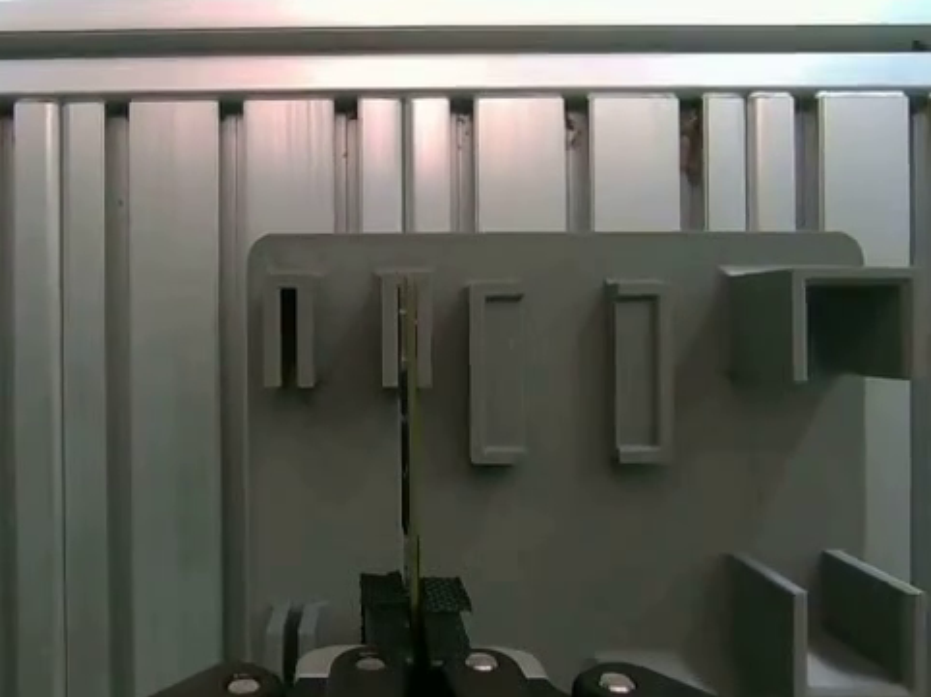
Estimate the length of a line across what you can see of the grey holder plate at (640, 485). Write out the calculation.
Physical size ≈ 21.6 cm
Edge pixels: (226, 471), (864, 471)
Size in pixels = 864 - 226 = 638 px
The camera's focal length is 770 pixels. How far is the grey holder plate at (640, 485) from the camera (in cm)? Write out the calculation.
Depth = focal length × physical size / size in pixels = 770 × 21.6 / 638 = 26.1 cm
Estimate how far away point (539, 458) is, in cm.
25.6
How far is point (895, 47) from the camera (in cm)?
26.5
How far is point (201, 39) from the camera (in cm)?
26.6
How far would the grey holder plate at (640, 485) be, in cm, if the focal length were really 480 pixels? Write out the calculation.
Depth = focal length × physical size / size in pixels = 480 × 21.6 / 638 = 16.3 cm
